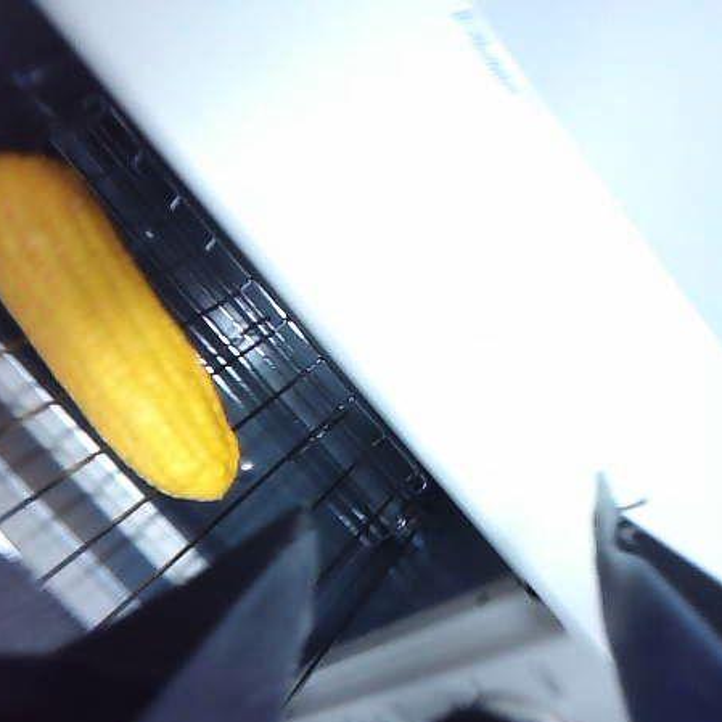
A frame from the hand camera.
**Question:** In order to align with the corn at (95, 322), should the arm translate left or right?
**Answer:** left

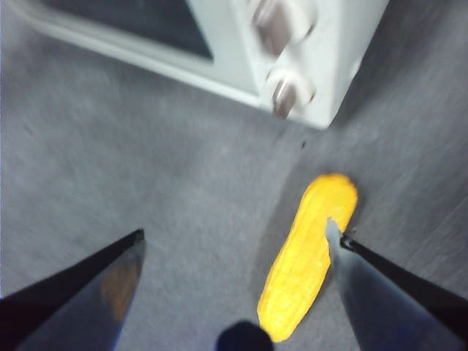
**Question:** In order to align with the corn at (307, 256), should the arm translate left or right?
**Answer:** right

